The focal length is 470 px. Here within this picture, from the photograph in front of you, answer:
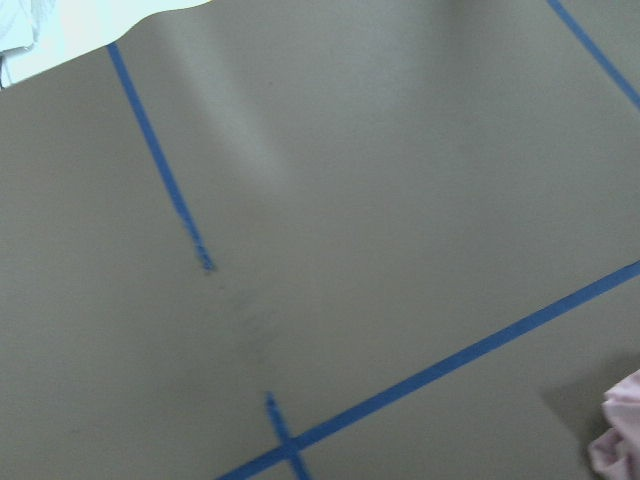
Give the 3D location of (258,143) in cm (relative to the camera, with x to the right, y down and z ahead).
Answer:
(-5.5, -8.8, 41.1)

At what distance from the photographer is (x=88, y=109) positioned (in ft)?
1.42

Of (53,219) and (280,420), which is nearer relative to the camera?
(280,420)

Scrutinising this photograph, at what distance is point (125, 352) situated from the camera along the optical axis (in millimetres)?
364

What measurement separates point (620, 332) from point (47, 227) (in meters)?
0.47

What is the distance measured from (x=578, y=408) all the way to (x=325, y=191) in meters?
0.25

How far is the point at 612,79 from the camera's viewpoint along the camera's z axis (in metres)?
0.41

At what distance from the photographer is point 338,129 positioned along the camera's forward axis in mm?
410

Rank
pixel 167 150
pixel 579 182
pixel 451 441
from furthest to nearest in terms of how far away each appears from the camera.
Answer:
pixel 167 150, pixel 579 182, pixel 451 441

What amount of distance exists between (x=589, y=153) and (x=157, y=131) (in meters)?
0.37

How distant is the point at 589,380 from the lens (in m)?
0.34

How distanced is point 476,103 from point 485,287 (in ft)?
0.54

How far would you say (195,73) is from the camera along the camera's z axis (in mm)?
437

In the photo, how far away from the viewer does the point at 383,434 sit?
0.34 meters

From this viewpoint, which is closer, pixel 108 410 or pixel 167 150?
pixel 108 410

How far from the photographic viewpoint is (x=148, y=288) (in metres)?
0.38

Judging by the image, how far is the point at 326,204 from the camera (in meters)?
0.39

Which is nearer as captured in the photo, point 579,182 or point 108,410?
point 108,410

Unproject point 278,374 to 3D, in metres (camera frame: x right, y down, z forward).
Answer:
(-0.032, 0.100, 0.352)

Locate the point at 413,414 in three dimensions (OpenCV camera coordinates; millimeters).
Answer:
(67, 125, 338)

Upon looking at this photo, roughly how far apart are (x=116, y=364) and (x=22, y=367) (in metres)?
0.08

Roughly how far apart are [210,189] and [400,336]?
7.89 inches

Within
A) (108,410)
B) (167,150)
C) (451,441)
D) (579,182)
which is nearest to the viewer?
(451,441)
